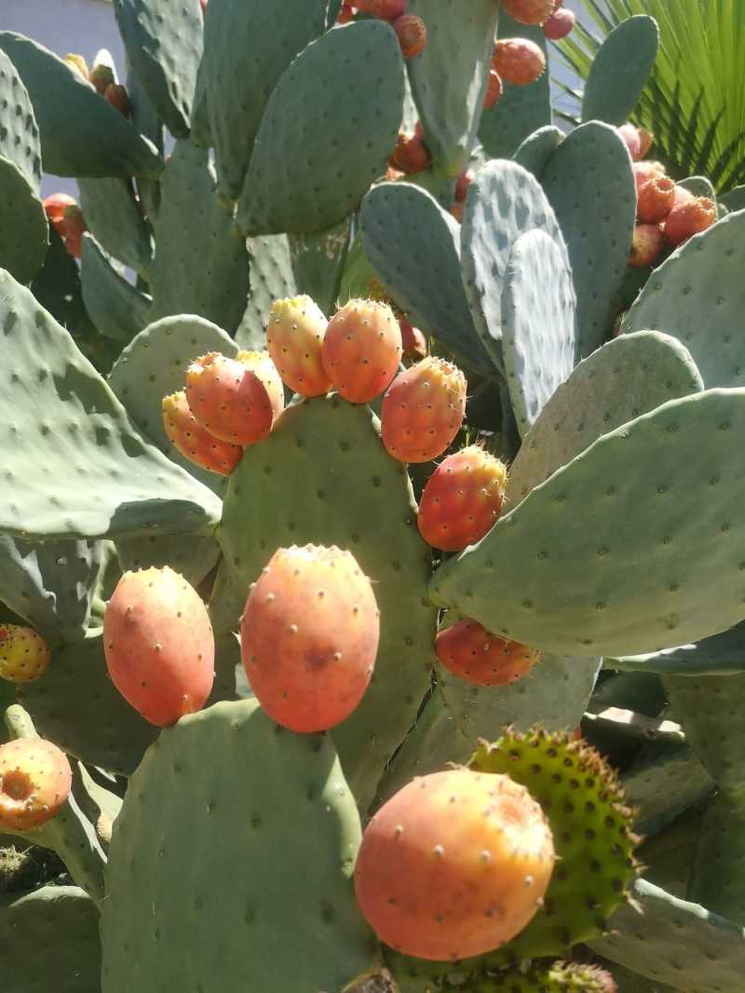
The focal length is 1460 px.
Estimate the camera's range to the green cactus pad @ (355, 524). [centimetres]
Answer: 103.7
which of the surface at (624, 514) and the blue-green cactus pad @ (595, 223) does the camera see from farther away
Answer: blue-green cactus pad @ (595, 223)
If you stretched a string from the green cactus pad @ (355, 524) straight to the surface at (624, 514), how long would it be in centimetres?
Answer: 21.3
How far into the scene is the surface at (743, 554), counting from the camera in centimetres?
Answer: 89.3
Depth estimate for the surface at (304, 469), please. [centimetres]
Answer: 105.7
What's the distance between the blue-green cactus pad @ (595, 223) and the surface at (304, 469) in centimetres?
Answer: 63.2
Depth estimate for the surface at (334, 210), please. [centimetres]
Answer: 163.2
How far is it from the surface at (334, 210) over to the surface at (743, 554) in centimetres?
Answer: 86.4
